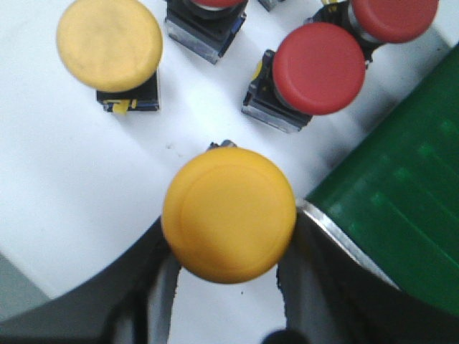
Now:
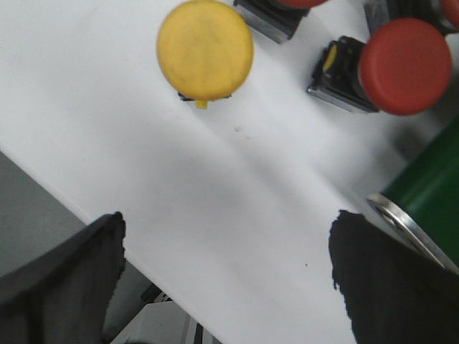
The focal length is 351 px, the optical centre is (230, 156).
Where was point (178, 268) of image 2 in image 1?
hidden
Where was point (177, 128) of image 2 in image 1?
[103, 144]
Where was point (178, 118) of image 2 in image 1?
[104, 133]
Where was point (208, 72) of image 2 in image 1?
[110, 61]
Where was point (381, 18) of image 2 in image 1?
hidden
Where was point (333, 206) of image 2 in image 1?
hidden
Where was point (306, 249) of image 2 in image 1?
hidden
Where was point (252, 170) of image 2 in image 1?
hidden
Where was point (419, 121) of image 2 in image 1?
[357, 145]
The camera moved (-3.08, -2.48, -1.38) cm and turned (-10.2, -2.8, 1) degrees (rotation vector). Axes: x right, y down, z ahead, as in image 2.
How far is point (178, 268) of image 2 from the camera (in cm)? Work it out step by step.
In image 1: hidden, so can't triangulate
Depth ≈ 22.5 cm
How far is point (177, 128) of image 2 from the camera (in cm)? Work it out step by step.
In image 1: (103, 144)
Lens distortion: small
With the camera's turn undone = (103, 144) rotated by (10.2, 2.8, -1) degrees = (119, 83)
Shift in x = 119 - 177 = -58 px
Pixels from centre = 119 - 230 = -111 px
Depth = (focal length * move right - pixels from centre * move ahead) / shift = (351 * (-3.08) - (-111) * (-1.38)) / (-58) = (-1081.08 - 153.18) / (-58) = -1234.26 / (-58) = 21.3 cm
